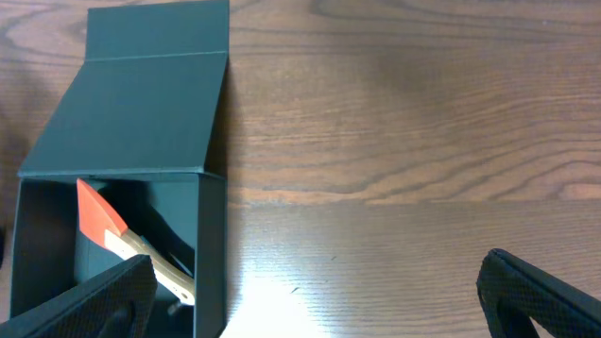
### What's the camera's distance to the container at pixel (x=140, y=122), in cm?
34.5 cm

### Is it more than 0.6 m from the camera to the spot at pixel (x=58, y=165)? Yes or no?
No

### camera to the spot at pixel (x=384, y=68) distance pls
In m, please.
0.386 m

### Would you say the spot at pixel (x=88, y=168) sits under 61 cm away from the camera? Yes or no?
Yes

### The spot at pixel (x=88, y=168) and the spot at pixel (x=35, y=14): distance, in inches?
11.4 in

